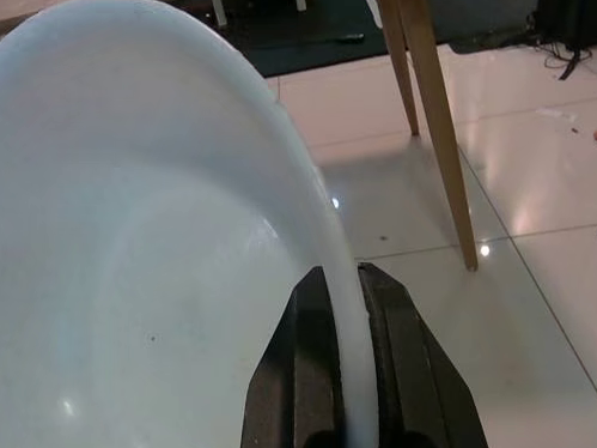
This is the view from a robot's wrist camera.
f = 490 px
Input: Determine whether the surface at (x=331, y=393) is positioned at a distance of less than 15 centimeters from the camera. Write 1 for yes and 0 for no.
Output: 1
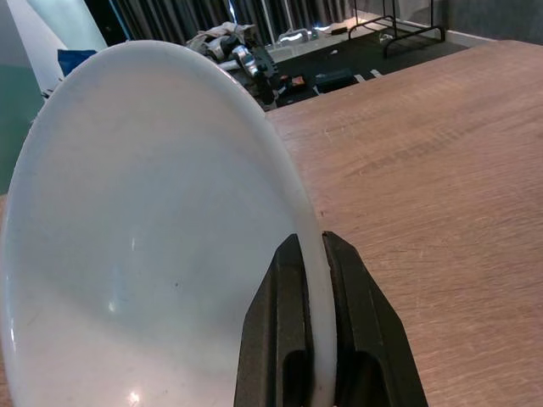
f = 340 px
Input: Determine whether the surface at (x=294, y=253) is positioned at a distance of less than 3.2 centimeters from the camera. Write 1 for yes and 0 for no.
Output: 0
